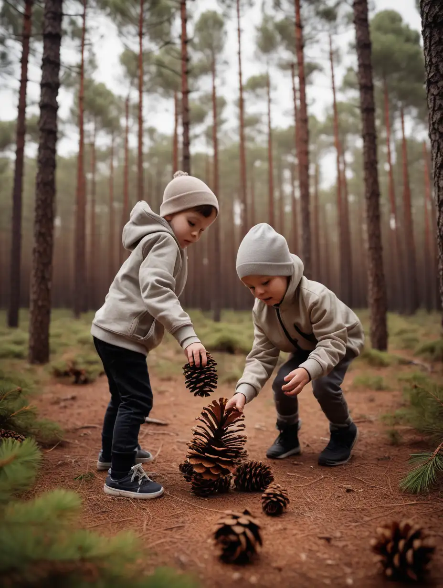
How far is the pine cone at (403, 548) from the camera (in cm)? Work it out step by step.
Opposite edges: (371, 547), (435, 547)
Actual span ~ 22.3 cm
Apparent span = 435 - 371 = 64 px
Focal length ~ 370 px
Distance from the camera = focal length * actual span / apparent span = 370 * 22.3 / 64 = 128.9 cm
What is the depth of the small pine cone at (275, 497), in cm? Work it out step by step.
Opposite edges: (274, 482), (274, 516)
Actual span ~ 16.3 cm
Apparent span = 516 - 482 = 34 px
Distance from the camera = focal length * actual span / apparent span = 370 * 16.3 / 34 = 177.4 cm
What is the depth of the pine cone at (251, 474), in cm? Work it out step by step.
Opposite edges: (234, 477), (273, 477)
Actual span ~ 23.1 cm
Apparent span = 273 - 234 = 39 px
Distance from the camera = focal length * actual span / apparent span = 370 * 23.1 / 39 = 219.2 cm
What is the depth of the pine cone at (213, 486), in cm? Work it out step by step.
Opposite edges: (191, 485), (230, 486)
Actual span ~ 22.2 cm
Apparent span = sqrt((230 - 191)**2 + (486 - 485)**2) = 39 px
Distance from the camera = focal length * actual span / apparent span = 370 * 22.2 / 39 = 210.6 cm
